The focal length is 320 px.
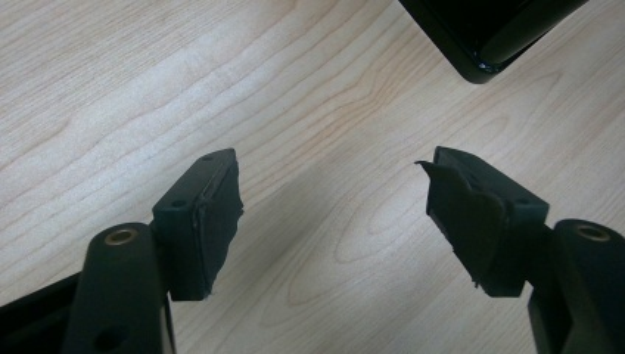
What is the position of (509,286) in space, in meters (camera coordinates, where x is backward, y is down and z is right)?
(-0.076, 0.026, 0.047)

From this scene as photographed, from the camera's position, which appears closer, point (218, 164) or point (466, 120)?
point (218, 164)

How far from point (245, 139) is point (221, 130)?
0.012 meters

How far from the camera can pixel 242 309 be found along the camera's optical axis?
14.7cm

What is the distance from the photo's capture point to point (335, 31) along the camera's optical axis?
17.5 cm

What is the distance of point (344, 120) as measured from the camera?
16.7 cm

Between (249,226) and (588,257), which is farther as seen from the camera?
(249,226)

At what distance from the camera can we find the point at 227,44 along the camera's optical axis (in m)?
0.165

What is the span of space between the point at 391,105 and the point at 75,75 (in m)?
0.158

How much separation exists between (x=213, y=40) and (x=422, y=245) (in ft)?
0.493

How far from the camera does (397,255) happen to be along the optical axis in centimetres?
16.0

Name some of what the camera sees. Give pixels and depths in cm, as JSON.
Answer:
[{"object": "pale wooden worktop", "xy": [148, 89], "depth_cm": 15.6}]

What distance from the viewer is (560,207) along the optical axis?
177 mm

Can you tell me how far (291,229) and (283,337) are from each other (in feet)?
0.161

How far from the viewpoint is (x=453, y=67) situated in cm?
18.1

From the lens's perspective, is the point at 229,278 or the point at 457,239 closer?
the point at 457,239

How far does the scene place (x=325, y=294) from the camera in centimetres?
15.2

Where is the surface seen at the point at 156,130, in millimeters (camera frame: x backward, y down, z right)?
(-154, -23, -75)
